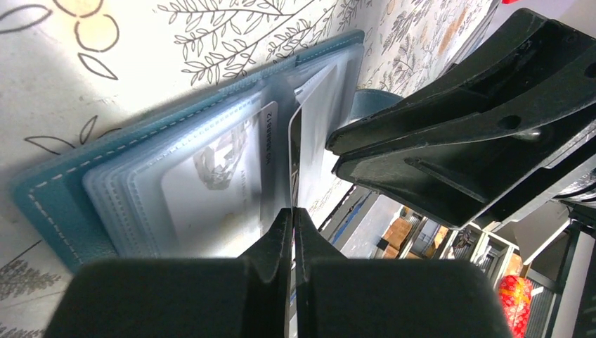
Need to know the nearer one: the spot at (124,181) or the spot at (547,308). The spot at (124,181).
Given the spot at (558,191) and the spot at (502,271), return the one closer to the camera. It's the spot at (558,191).
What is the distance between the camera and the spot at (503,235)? 382.5 centimetres, roughly.
